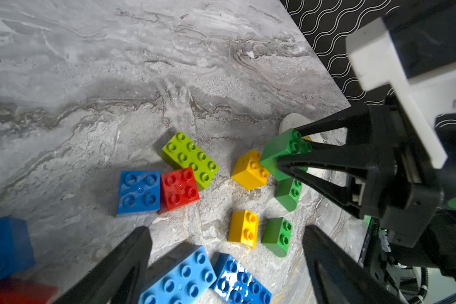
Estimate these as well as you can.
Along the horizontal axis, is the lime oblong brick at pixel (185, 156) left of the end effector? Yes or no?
yes
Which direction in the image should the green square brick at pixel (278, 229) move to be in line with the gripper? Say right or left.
left
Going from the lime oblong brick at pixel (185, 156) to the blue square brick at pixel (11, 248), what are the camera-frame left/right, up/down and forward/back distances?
8.2 centimeters to the left, then 4.0 centimeters down, then 9.8 centimeters back
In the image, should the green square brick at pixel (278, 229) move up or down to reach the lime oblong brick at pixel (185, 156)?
up
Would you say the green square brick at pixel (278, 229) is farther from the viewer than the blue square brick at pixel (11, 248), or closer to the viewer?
farther
